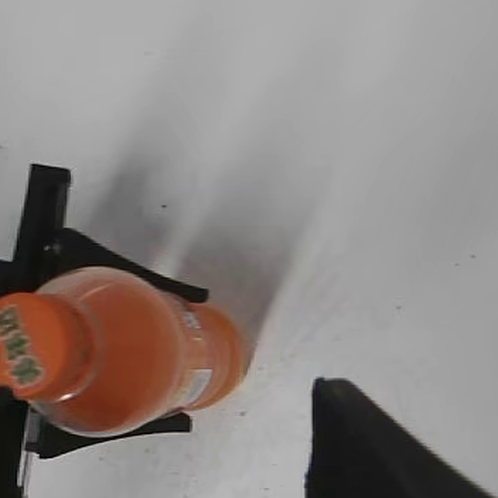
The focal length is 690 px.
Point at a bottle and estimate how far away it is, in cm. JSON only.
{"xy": [105, 352], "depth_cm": 20.5}
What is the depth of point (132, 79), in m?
0.450
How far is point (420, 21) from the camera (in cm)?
40.6
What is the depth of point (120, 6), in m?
0.456
